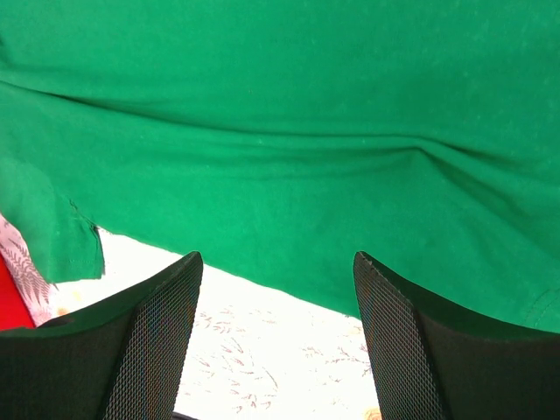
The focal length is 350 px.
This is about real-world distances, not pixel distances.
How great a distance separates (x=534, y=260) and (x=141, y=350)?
0.211m

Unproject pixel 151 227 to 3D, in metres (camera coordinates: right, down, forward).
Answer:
(-0.118, 0.012, 0.316)

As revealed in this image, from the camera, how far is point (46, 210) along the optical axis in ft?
1.229

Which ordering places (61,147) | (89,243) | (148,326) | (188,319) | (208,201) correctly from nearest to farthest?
1. (148,326)
2. (188,319)
3. (208,201)
4. (61,147)
5. (89,243)

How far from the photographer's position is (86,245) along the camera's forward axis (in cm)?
36.3

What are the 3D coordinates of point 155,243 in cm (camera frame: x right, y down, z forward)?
(-11.7, 2.8, 32.2)

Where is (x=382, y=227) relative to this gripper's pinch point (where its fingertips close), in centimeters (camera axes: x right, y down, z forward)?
(6.9, -1.0, 7.7)

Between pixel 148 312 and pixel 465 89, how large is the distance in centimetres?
18.4

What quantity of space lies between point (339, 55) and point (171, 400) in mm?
190

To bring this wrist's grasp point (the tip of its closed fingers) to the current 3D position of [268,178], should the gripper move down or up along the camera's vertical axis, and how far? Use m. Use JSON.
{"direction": "up", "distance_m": 0.045}

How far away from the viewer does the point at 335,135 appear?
0.712ft

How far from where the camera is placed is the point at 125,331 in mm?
76

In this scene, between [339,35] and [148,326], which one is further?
[339,35]

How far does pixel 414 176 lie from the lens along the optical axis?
8.11 inches

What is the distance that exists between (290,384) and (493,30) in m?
0.305

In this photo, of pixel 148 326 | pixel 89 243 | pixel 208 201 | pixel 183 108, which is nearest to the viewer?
pixel 148 326

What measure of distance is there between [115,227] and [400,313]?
315 millimetres

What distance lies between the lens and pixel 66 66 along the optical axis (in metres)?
0.290

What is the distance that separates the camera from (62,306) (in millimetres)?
444

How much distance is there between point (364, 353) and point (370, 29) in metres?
0.227

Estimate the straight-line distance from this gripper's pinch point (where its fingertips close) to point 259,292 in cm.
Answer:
15.1

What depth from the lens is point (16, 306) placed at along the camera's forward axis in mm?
477

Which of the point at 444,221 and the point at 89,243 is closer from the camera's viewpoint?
the point at 444,221

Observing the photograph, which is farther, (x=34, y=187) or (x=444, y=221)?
(x=34, y=187)

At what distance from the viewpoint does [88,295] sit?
1.338ft

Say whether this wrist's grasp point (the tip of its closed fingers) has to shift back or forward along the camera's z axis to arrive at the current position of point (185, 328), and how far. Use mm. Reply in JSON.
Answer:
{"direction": "back", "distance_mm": 26}

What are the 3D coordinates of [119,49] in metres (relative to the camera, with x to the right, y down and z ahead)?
(-0.124, -0.126, 0.262)
